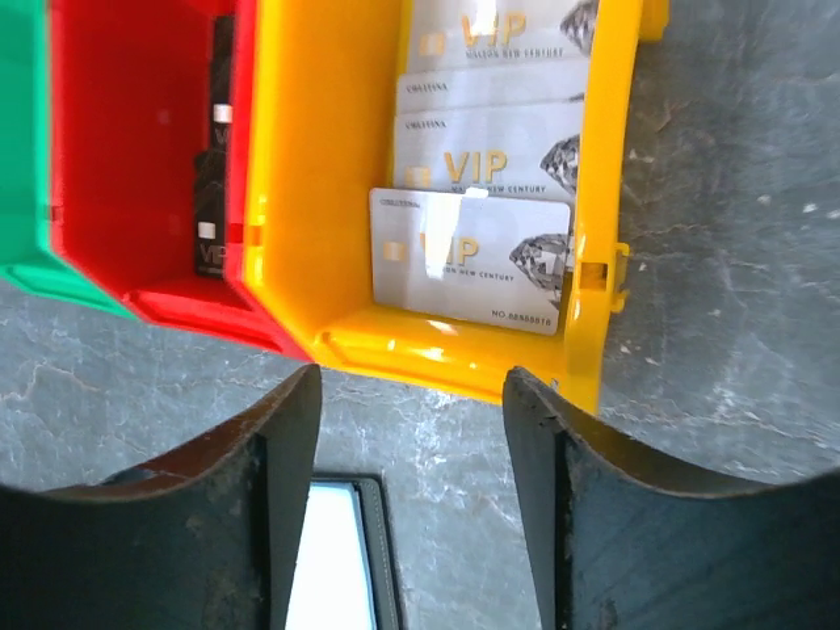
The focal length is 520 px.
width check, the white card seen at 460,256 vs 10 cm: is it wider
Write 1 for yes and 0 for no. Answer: 0
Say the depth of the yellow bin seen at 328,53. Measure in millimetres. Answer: 185
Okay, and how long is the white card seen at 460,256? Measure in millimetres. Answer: 83
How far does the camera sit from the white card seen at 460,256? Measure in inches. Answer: 8.5
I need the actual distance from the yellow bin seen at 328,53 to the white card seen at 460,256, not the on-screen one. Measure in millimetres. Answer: 92
